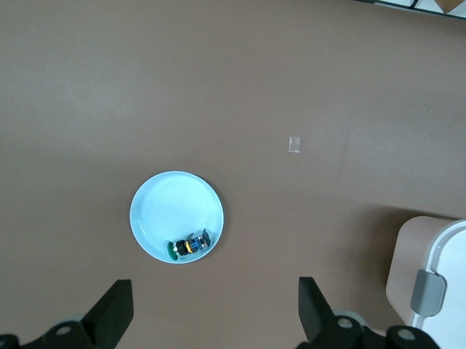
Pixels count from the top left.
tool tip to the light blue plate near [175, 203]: 412 millimetres
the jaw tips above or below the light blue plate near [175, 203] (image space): below
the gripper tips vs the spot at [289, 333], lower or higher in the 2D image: higher
